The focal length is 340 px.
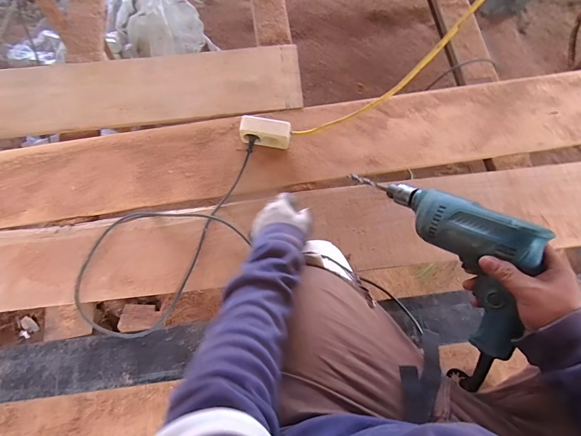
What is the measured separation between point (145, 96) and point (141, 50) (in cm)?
136.2

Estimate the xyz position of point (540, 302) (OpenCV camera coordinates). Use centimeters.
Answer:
(26.1, 8.9, 36.2)

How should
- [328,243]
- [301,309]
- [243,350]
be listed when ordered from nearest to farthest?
[243,350] → [301,309] → [328,243]

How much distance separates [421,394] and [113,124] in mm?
848

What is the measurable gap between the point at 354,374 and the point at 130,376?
443 millimetres

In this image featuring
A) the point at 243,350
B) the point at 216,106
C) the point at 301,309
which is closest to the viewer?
the point at 243,350

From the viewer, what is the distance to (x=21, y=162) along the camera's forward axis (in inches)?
30.33

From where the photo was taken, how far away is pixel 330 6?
2.23m

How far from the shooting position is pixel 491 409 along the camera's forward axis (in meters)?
0.41

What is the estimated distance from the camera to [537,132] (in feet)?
2.67

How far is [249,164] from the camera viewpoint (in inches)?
29.72

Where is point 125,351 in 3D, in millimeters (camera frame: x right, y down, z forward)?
(-317, 257, 640)

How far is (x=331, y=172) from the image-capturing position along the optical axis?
2.511ft

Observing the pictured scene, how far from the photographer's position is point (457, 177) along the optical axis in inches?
29.96

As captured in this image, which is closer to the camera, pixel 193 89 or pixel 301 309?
pixel 301 309

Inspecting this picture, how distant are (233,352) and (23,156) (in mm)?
765

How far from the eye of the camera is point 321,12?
7.262 feet

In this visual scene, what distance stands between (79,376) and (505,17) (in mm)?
2783

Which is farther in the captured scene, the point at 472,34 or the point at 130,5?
the point at 130,5

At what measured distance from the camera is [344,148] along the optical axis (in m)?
0.77

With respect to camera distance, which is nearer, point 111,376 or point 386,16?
point 111,376

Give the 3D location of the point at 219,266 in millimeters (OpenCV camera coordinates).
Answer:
(-147, 100, 687)

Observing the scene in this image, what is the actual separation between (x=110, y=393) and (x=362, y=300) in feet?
1.89
